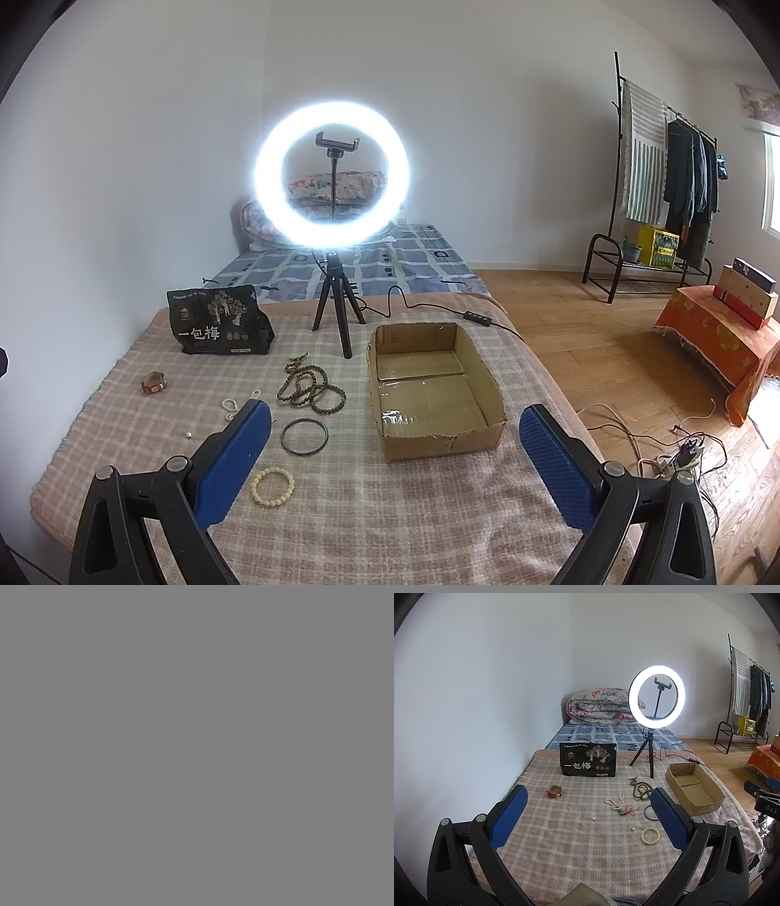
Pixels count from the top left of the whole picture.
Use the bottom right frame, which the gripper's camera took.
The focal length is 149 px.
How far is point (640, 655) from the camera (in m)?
1.507
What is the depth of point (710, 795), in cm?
41.7
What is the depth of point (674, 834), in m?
0.066
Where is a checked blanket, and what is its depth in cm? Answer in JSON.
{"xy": [563, 839], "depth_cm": 35.1}
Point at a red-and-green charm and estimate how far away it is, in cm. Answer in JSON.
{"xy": [627, 810], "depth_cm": 43.8}
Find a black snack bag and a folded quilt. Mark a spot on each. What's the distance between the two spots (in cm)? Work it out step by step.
Black snack bag: at (588, 763), depth ≈ 61.7 cm
Folded quilt: at (601, 706), depth ≈ 134.6 cm
Gap across the image ≈ 45.1 cm
Depth gap = 134.6 − 61.7 = 72.9 cm
Total distance = √(gap across the image² + depth gap²) = √(45.1² + 72.9²) = 85.7 cm
